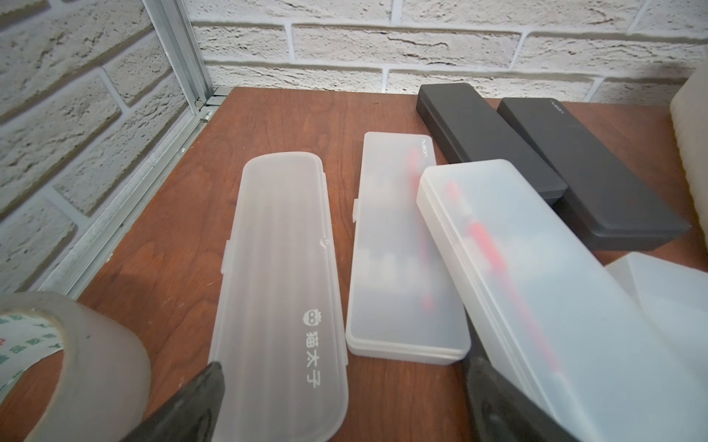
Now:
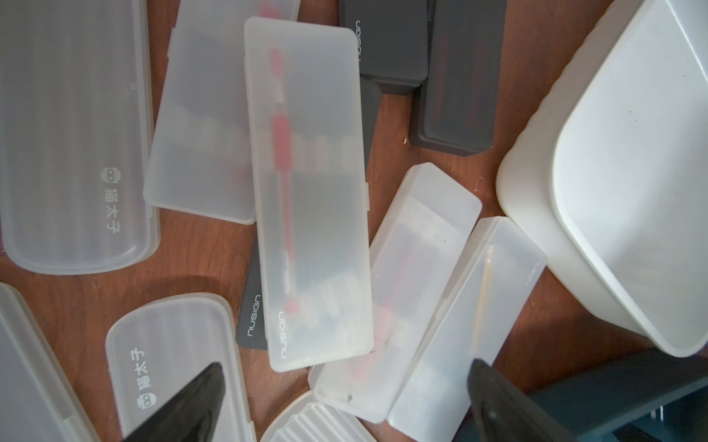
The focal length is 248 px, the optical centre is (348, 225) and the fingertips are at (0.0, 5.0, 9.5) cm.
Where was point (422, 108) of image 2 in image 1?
[579, 211]
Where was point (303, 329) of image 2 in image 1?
out of view
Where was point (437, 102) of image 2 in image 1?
[594, 201]
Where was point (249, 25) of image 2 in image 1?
[427, 173]
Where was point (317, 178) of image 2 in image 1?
[534, 276]
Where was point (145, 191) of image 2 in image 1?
[347, 330]
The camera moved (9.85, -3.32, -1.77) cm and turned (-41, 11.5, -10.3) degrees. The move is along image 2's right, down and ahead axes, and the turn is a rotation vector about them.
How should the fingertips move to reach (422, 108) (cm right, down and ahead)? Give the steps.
Match in image 1: (579, 211)
Lens distortion: small
Corrected for the turn = (579, 211) rotated by (41, -11.5, 10.3) degrees = (560, 60)
Parallax in x = 560 - 422 = 138 px
Pixels from centre = 560 - 348 = 212 px
Depth = (focal length · move right - pixels from centre · move ahead) / parallax = (248 · 9.85 - 212 · (-1.77)) / 138 = (2442.8 - (-375.24)) / 138 = 2818.04 / 138 = 20.4 cm
Right of the camera ≈ 6.0 cm
Down from the camera ≈ -9.0 cm
From the fingertips = (right, down, depth) - fingertips = (6.0, -9.0, 20.4) - (0.0, 5.0, 9.5) = (6.0, -14.0, 10.9) cm
If I closed now, would that point be between the fingertips? no
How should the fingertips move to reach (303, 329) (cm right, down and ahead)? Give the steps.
Match in image 1: out of view, so can't triangulate
Depth ≈ 15.8 cm
Right of the camera ≈ -2.9 cm
Down from the camera ≈ 6.2 cm
From the fingertips = (right, down, depth) - fingertips = (-2.9, 6.2, 15.8) - (0.0, 5.0, 9.5) = (-2.9, 1.2, 6.3) cm
If I closed now, would that point be between the fingertips? no
